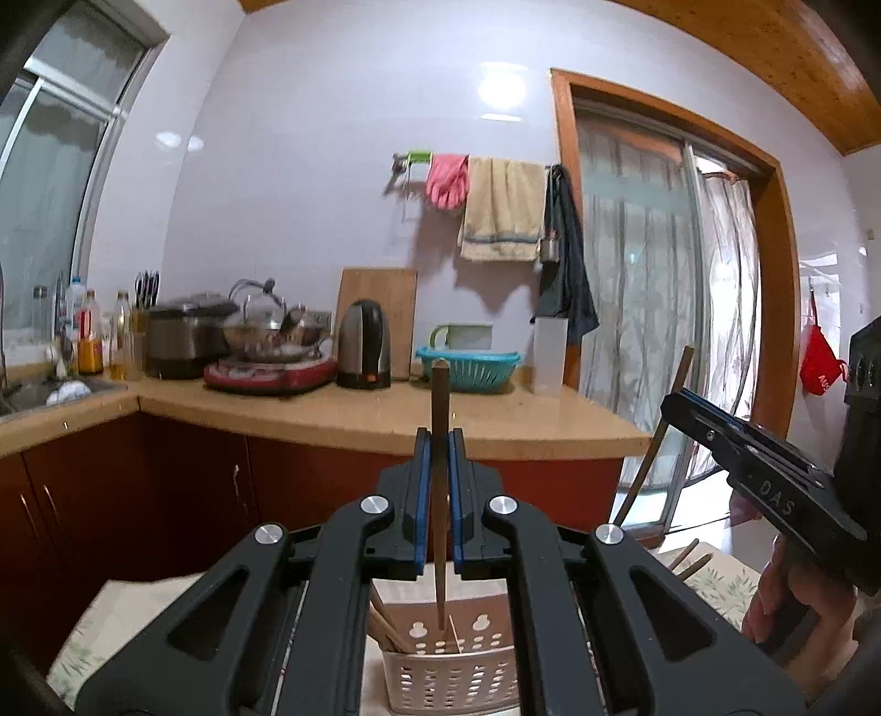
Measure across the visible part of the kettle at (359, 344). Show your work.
Actual size: about 13.9 cm
Opposite edges: (337, 344), (390, 344)
Apparent size = 390 - 337 = 53 px
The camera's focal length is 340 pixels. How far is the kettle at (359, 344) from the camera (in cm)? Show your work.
Distance = focal length * actual size / apparent size = 340 * 13.9 / 53 = 89.2 cm
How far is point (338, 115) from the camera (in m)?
1.06
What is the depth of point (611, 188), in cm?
125.7
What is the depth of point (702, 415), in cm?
14.1
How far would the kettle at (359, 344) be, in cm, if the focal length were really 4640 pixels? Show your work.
Distance = focal length * actual size / apparent size = 4640 * 13.9 / 53 = 1216.9 cm
